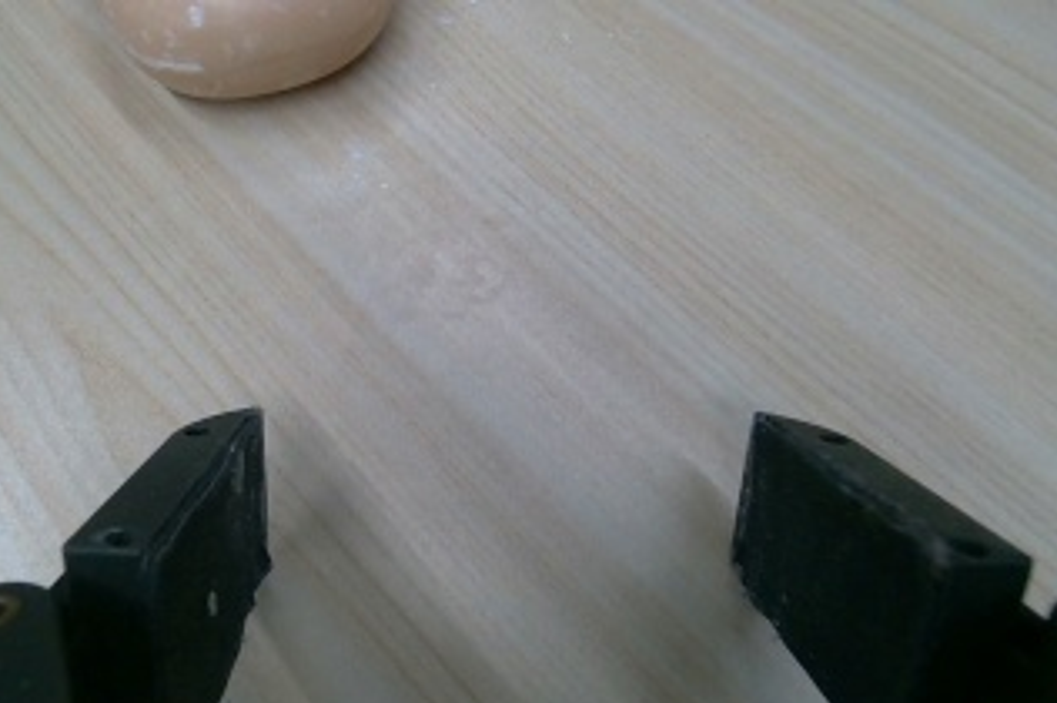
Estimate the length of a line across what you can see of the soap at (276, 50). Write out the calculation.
Physical span ≈ 4.0 cm
Edges: (128, 50), (366, 50)
Span in the image = 366 - 128 = 238 px
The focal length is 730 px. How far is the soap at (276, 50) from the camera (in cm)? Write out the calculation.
Distance = focal length · physical span / span in the image = 730 · 4.0 / 238 = 12.3 cm
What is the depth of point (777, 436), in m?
0.082
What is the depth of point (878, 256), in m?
0.121
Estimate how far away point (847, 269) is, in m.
0.121
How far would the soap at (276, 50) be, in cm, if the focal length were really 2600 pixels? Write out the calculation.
Distance = focal length · physical span / span in the image = 2600 · 4.0 / 238 = 43.7 cm
